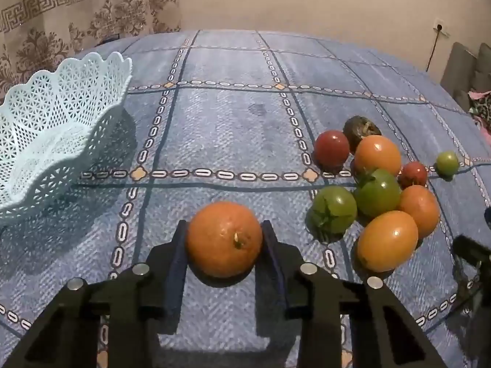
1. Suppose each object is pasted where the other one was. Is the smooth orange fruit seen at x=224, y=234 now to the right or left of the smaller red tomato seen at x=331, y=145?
right
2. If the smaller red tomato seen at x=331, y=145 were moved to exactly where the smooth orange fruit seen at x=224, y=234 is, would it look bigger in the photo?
yes
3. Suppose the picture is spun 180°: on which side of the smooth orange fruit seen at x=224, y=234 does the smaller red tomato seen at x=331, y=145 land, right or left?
left
